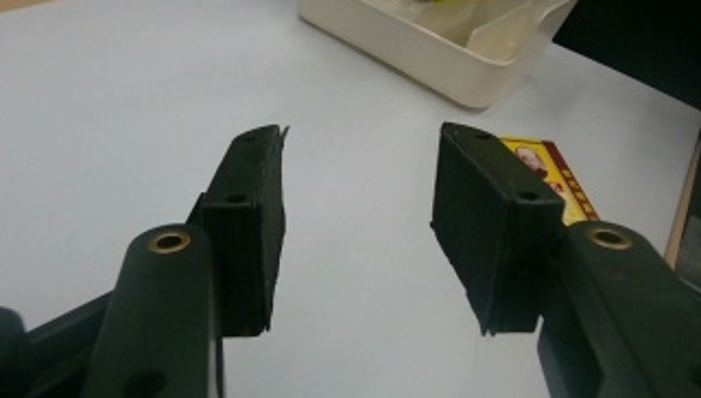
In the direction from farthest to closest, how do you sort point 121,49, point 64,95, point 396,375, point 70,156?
point 121,49, point 64,95, point 70,156, point 396,375

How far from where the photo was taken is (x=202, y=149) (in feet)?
1.010

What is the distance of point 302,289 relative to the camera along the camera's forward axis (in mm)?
251

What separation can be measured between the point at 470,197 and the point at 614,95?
48.1 cm

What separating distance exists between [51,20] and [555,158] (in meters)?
0.420

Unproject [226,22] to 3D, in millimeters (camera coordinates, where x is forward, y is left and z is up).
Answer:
(437, 118, 166)

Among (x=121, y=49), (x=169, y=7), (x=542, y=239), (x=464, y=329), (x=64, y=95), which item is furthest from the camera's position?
(x=169, y=7)

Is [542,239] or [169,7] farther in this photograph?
[169,7]

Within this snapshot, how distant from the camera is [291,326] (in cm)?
23.4

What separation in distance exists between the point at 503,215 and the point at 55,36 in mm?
409

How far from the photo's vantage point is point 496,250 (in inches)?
3.35

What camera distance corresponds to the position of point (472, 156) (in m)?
0.097

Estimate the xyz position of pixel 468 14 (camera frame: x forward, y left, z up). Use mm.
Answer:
(465, -116, 182)

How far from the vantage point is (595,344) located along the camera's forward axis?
0.213 ft

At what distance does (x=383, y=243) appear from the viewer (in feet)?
0.938

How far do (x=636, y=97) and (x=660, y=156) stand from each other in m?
0.099

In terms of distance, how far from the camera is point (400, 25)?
0.389m

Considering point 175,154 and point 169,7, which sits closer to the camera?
point 175,154

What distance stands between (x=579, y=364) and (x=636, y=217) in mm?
338

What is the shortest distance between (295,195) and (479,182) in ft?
0.705

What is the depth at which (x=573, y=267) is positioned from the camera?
0.246 ft

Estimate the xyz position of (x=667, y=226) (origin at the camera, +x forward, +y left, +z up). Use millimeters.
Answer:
(359, -233, -20)

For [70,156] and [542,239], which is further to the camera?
[70,156]
